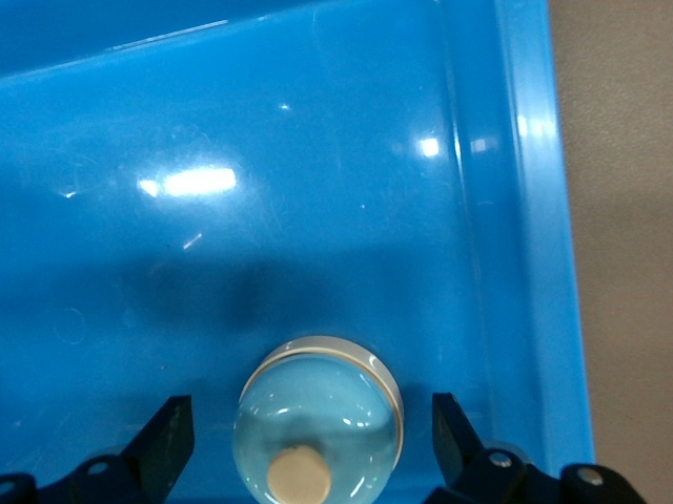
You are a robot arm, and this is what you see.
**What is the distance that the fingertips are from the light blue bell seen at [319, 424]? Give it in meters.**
Approximately 0.030 meters

